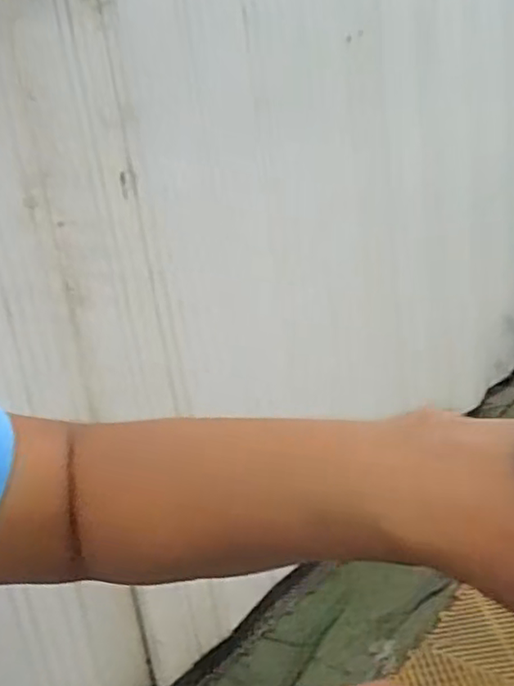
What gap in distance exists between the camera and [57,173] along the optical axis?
2.685 feet

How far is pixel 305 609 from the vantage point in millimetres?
1240

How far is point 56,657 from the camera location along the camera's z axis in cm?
87.5

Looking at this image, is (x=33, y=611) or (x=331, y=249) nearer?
(x=33, y=611)

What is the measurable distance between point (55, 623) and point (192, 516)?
27.07 inches

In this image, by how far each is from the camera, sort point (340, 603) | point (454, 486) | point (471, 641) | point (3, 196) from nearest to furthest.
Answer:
point (454, 486) → point (3, 196) → point (471, 641) → point (340, 603)

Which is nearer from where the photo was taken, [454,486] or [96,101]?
[454,486]

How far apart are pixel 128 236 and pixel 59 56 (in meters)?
0.24

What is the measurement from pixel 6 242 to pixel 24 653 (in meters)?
0.53

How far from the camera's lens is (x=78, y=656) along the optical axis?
2.994 feet

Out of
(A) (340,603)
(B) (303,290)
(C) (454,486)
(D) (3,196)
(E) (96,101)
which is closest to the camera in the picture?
(C) (454,486)

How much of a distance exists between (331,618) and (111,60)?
40.87 inches

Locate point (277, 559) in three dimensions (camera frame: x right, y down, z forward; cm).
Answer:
(1.0, 10.4, 30.0)

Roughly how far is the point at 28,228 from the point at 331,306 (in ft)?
3.29

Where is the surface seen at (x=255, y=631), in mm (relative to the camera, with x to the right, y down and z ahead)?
(-1, 542, 1168)

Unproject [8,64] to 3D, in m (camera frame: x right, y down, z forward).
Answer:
(-0.289, -0.326, 0.773)

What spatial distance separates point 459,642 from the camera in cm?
109.8

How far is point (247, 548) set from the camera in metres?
0.29

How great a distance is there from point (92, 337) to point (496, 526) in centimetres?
75.6

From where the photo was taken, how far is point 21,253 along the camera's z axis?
0.81 metres

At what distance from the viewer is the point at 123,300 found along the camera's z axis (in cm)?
92.8

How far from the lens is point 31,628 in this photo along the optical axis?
2.730 ft

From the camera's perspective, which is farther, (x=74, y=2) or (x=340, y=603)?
(x=340, y=603)
